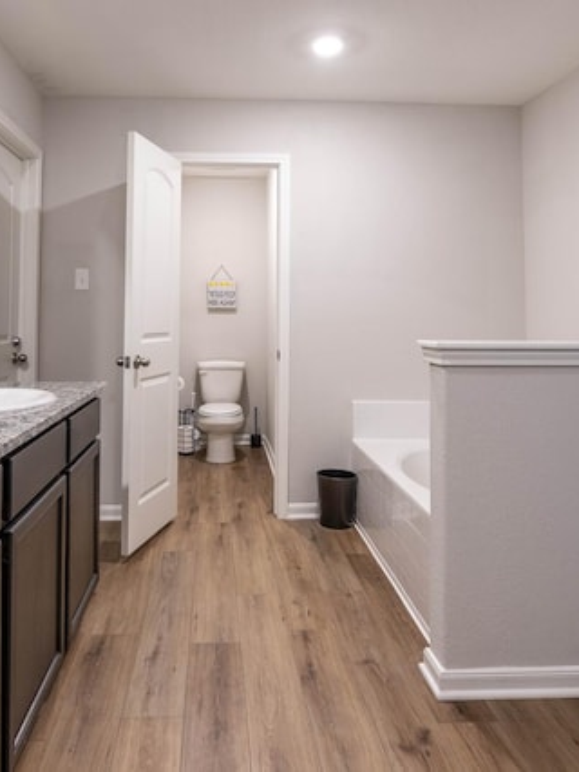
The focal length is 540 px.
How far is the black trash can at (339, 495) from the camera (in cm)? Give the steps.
Opposite edges: (337, 468), (337, 529)
Physical size ≈ 32.9 cm
Apparent size = 529 - 468 = 61 px
Distance from the camera = focal length · physical size / apparent size = 540 · 32.9 / 61 = 291.2 cm
